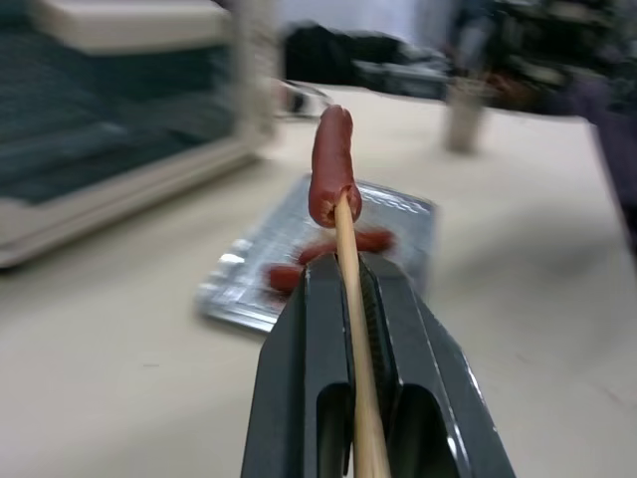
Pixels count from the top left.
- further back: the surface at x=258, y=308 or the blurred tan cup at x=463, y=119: The blurred tan cup at x=463, y=119.
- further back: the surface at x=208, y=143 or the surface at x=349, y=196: The surface at x=208, y=143.
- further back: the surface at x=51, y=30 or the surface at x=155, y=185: The surface at x=155, y=185.
